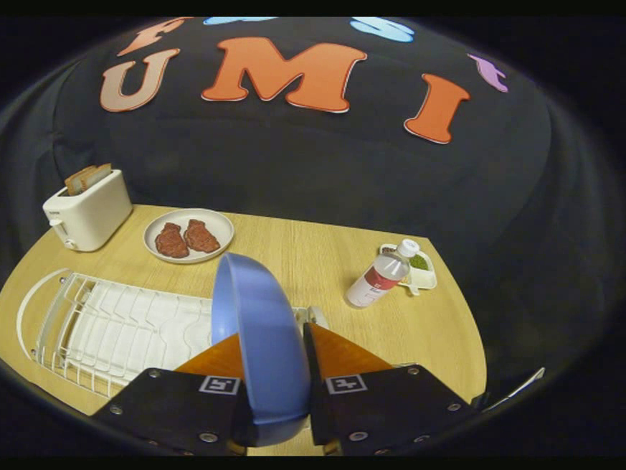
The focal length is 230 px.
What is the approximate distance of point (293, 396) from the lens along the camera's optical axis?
0.244 ft

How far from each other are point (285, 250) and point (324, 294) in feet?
0.450

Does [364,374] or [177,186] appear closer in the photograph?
[364,374]

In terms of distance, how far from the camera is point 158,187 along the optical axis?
21.26 inches

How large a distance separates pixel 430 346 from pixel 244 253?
448mm

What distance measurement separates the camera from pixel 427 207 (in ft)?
2.133

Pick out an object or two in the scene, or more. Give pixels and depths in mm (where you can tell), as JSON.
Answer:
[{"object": "blue plate", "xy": [259, 337], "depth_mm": 91}, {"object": "white wire dish rack", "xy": [112, 334]}, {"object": "light wooden bench", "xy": [421, 323], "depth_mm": 425}, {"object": "clear plastic bottle", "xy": [378, 280]}, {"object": "white toaster", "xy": [87, 212], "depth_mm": 286}, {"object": "small white tray", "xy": [421, 269], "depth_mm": 535}]

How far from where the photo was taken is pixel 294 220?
23.10 inches

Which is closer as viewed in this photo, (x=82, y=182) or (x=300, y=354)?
(x=300, y=354)

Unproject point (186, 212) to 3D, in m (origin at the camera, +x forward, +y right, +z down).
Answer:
(0.487, -0.292, -0.063)

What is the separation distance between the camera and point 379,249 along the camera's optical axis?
0.577 metres

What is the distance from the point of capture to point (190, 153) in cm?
48.9

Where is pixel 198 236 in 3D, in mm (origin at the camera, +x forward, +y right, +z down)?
(442, -235, 1)

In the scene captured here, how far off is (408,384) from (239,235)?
484mm

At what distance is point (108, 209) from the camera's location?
1.170ft

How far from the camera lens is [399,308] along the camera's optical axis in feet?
1.453

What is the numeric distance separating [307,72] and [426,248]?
59.9 cm

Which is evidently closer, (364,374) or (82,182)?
(364,374)
